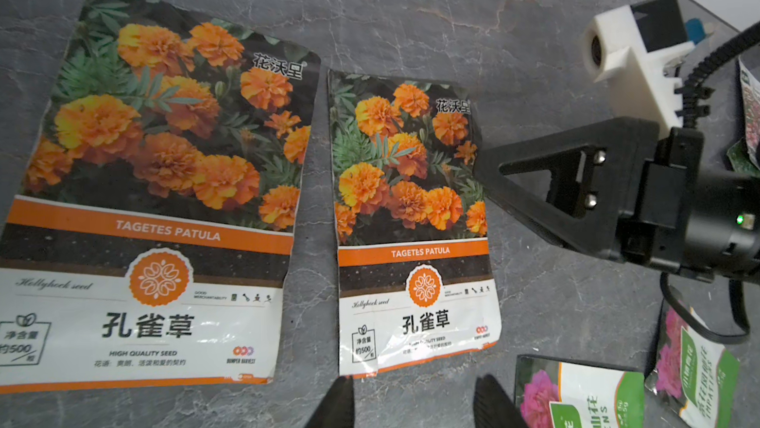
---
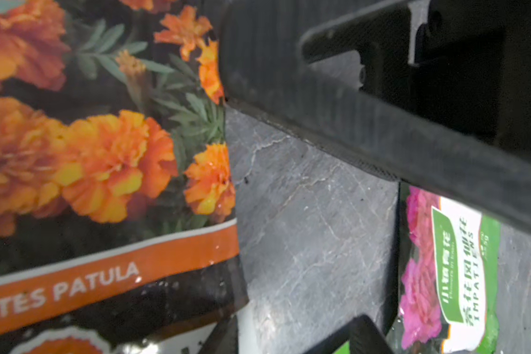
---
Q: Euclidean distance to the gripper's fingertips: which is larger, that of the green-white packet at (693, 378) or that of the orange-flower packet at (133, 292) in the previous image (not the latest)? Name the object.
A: green-white packet
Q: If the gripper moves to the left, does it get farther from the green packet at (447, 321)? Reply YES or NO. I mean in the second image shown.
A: YES
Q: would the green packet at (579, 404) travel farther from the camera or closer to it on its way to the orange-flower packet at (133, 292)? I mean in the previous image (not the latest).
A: closer
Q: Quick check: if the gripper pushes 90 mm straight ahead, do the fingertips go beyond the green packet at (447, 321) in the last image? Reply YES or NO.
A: YES
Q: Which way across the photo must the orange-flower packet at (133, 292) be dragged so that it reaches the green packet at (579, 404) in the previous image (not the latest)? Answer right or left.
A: right
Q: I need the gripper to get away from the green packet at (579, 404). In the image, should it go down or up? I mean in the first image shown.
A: up
